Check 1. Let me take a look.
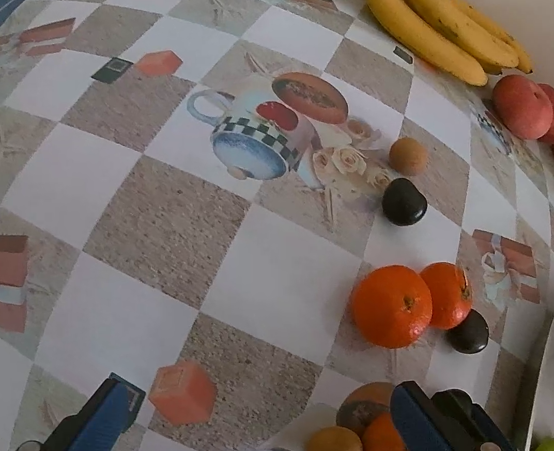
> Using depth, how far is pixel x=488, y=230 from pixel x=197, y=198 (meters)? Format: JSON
{"value_m": 0.210}
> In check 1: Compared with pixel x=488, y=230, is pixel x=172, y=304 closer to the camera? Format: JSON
{"value": true}
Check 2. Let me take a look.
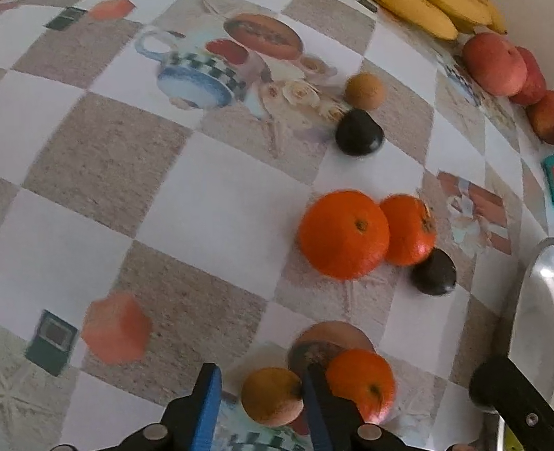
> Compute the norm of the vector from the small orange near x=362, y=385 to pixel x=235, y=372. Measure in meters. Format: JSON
{"value_m": 0.056}
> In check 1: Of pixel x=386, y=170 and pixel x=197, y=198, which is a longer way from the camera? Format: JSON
{"value": "pixel x=386, y=170"}
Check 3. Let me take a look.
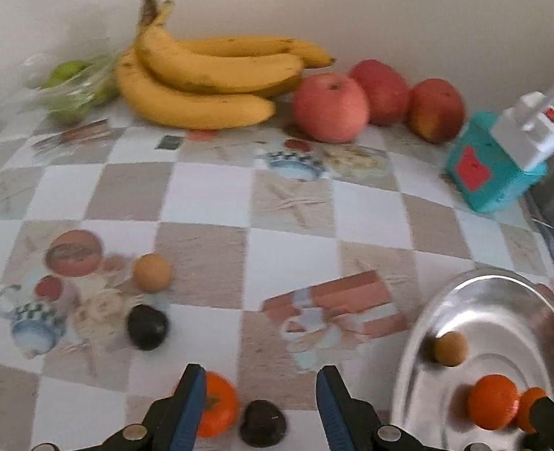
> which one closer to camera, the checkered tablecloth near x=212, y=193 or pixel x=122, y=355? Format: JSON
{"value": "pixel x=122, y=355"}
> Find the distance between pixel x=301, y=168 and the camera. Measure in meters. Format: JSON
{"value_m": 0.279}
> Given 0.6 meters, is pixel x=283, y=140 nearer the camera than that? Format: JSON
{"value": true}
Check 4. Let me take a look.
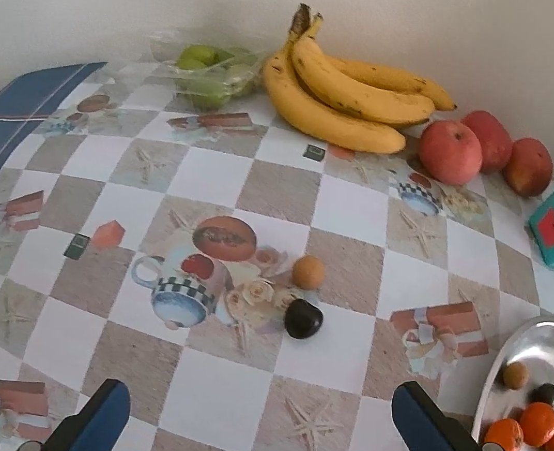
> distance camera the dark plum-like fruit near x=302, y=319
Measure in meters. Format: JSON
{"value_m": 0.209}
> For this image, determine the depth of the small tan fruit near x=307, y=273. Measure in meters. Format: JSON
{"value_m": 0.228}
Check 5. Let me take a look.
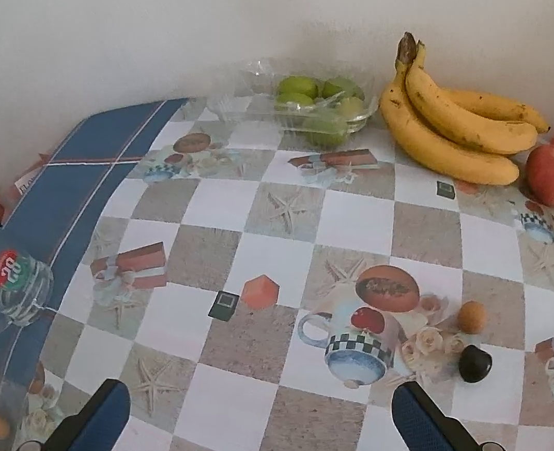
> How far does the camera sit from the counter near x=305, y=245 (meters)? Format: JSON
{"value_m": 0.279}
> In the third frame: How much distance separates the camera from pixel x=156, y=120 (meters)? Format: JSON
{"value_m": 0.285}
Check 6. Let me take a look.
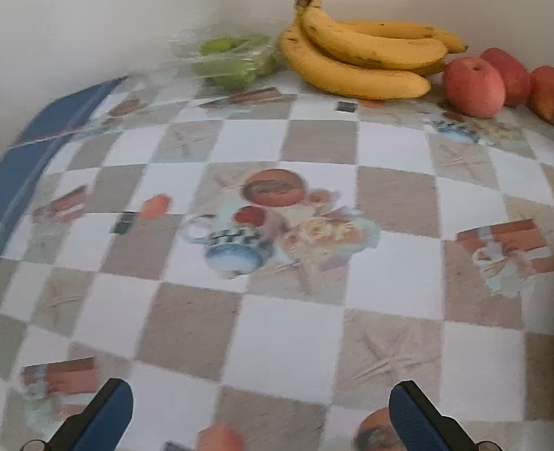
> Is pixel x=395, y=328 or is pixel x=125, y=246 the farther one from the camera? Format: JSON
{"value": "pixel x=125, y=246"}
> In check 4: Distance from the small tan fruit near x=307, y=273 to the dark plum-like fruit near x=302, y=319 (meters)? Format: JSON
{"value_m": 0.035}
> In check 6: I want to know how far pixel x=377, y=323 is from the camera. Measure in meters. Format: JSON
{"value_m": 0.184}
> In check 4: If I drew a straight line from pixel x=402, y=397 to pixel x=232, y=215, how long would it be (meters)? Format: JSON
{"value_m": 0.210}
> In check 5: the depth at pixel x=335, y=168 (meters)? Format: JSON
{"value_m": 0.332}
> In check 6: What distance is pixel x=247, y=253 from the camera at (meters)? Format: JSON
{"value_m": 0.228}
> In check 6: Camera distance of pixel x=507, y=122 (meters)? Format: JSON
{"value_m": 0.292}
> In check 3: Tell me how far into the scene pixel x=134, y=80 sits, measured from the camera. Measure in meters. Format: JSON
{"value_m": 0.274}
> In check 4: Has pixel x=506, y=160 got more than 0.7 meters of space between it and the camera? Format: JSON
{"value": false}
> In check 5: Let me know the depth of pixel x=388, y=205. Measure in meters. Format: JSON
{"value_m": 0.293}
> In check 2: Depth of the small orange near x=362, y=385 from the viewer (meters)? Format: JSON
{"value_m": 0.118}
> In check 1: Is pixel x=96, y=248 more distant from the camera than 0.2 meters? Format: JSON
{"value": false}
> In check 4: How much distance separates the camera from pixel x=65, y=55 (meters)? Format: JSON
{"value_m": 0.435}
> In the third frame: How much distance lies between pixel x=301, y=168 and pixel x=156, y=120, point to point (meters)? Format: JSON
{"value_m": 0.147}
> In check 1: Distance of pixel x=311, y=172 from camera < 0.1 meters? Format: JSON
{"value": false}
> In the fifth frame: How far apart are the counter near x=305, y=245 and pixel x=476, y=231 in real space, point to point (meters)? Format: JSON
{"value_m": 0.169}
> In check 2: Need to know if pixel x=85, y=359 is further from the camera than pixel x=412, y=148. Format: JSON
{"value": false}
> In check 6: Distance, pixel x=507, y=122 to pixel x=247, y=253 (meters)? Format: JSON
{"value_m": 0.338}
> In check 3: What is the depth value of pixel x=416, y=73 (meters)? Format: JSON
{"value_m": 0.378}
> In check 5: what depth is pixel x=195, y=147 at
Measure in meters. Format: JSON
{"value_m": 0.394}
